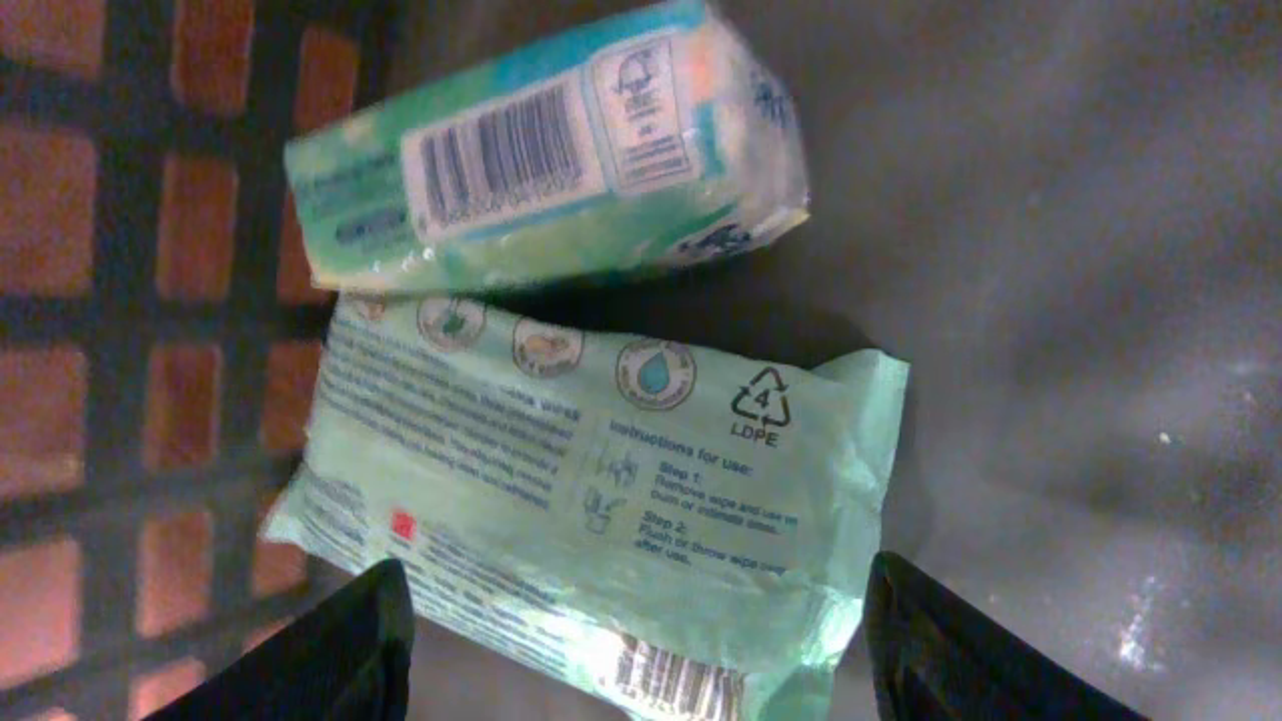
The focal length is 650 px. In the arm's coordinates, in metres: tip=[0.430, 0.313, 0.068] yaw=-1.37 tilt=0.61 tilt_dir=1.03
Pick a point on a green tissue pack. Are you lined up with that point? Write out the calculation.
Green tissue pack: pixel (615, 487)
Where the gripper would land, going straight down: (663, 573)
Gap right in the image ≈ -0.009 m
Gap up in the image ≈ 0.013 m
Image right, in the arm's axes = (cos(yaw), sin(yaw)) = (cos(-1.37), sin(-1.37)) = (0.199, -0.980)
Image up, in the arm's axes = (-sin(yaw), cos(yaw)) = (0.980, 0.199)
Move = gap right × image right + gap up × image up = -0.009 × (0.199, -0.980) + 0.013 × (0.980, 0.199) = (0.011, 0.011) m
Goal = tip + move = (0.430, 0.313) + (0.011, 0.011) = (0.441, 0.324) m
Length of the move = √(0.011² + 0.011²) = 0.016 m
Lined up (within 0.02 m)? 0.016 < 0.02, so yes
